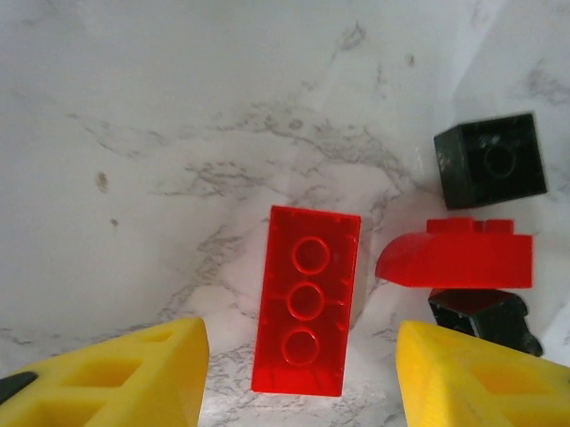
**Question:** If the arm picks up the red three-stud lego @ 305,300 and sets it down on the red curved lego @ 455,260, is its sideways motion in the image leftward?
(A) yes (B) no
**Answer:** B

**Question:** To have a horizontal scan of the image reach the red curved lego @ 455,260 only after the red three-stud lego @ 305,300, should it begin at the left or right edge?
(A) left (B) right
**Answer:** A

